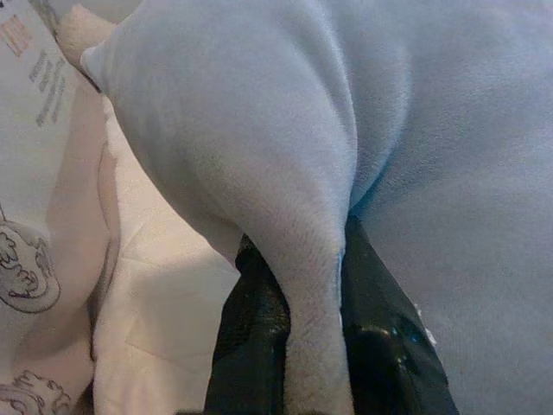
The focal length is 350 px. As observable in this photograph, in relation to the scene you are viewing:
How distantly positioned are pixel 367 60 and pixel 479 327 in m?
0.07

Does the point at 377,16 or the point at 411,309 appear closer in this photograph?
the point at 411,309

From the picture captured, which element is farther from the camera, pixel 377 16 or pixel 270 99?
pixel 377 16

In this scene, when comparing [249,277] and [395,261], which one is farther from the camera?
[395,261]

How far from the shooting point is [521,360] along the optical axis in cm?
7.1

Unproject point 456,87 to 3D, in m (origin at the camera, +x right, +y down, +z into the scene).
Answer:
(0.051, -0.035, 0.100)

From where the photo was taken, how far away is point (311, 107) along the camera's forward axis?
0.266ft

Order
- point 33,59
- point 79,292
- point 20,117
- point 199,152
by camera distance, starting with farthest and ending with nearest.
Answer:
point 33,59
point 20,117
point 79,292
point 199,152

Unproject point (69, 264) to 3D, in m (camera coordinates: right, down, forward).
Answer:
(-0.199, 0.053, 0.335)

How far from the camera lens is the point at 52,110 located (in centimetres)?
54.9

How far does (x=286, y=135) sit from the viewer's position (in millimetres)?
72

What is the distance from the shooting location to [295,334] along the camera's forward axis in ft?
0.20

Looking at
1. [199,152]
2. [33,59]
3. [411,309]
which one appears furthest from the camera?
[33,59]

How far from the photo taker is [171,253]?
0.42 m

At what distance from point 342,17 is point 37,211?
34.7 centimetres

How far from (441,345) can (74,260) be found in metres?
0.37

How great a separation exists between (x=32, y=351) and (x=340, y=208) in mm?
258

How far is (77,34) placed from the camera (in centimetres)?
94.1

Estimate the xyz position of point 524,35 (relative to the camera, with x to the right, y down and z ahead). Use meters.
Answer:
(0.074, -0.053, 0.105)

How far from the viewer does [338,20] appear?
0.10 m

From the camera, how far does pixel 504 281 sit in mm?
83

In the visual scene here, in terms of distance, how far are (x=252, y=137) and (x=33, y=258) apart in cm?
27.8

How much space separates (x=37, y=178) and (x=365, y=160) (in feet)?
1.31
